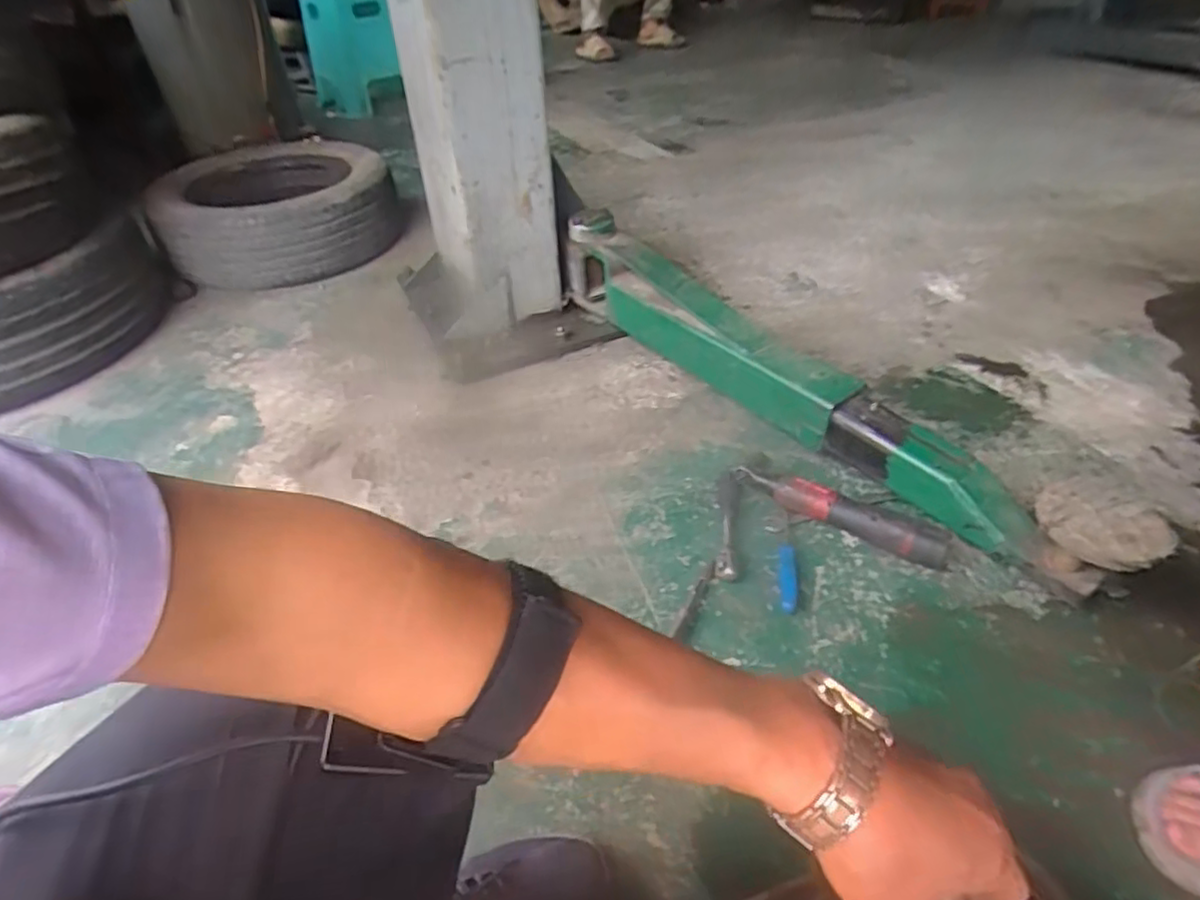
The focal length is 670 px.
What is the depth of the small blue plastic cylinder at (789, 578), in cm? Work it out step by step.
Opposite edges: (786, 543), (789, 614)
Physical size ≈ 8.9 cm
Size in the image = √((789 − 786)² + (614 − 543)²) = 71 px
Depth = focal length × physical size ÷ size in the image = 670 × 8.9 ÷ 71 = 84.0 cm
